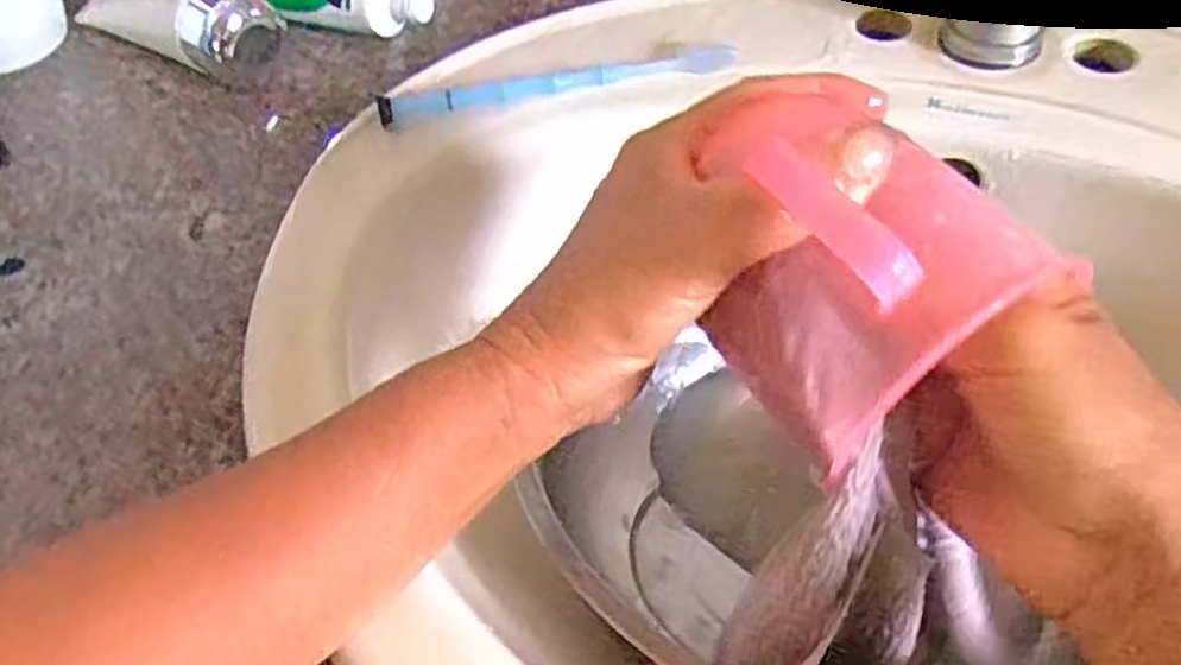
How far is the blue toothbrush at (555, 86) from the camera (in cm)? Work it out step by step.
Opposite edges: (378, 113), (734, 59)
Real size across the line of sight ≈ 17.6 cm
Size in the image = √((734 - 378)² + (113 - 59)²) = 360 px
Focal length ≈ 920 px
Distance from the camera = focal length · real size / size in the image = 920 · 17.6 / 360 = 45.0 cm
